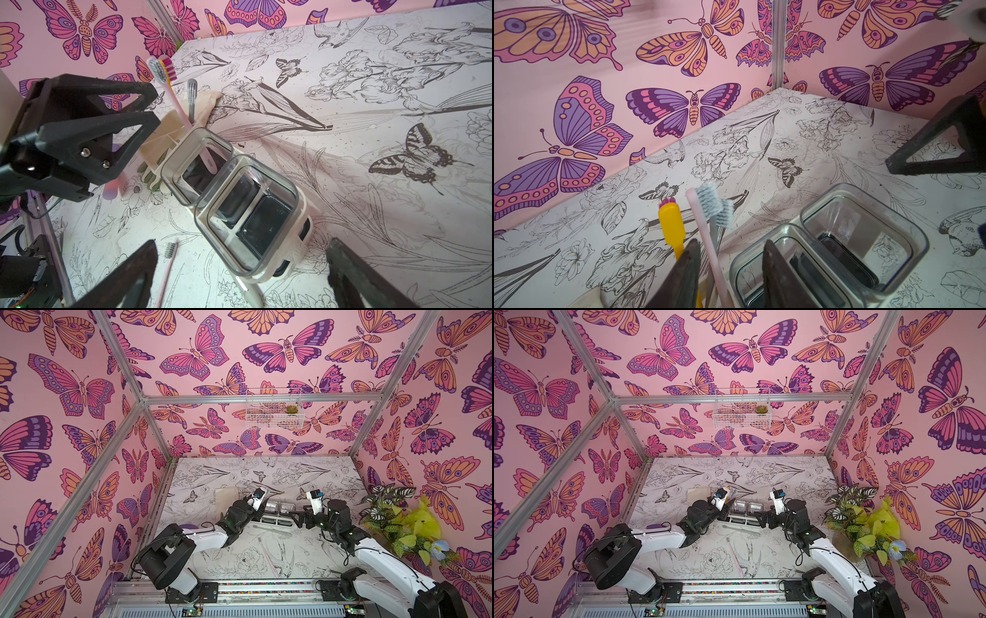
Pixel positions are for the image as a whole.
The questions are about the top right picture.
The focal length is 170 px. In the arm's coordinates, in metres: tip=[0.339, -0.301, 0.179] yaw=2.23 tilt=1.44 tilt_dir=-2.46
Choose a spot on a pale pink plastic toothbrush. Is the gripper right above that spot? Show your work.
Pale pink plastic toothbrush: at (702, 227)
Going straight down, the gripper lands at: (742, 293)
Offset right in the picture ≈ -0.017 m
Offset up in the picture ≈ 0.011 m
Picture right, in the arm's axes = (cos(yaw), sin(yaw)) = (cos(2.23), sin(2.23)) = (-0.612, 0.790)
Picture up, in the arm's axes = (-sin(yaw), cos(yaw)) = (-0.790, -0.612)
Move = offset right · picture right + offset up · picture up = -0.017 · (-0.612, 0.790) + 0.011 · (-0.790, -0.612) = (0.002, -0.020) m
Target = tip + move = (0.339, -0.301) + (0.002, -0.020) = (0.341, -0.321) m
Distance to move = √(0.002² + (-0.020)²) = 0.02010 m
Lined up (within 0.02 m)? 0.02010 ≥ 0.02, so no
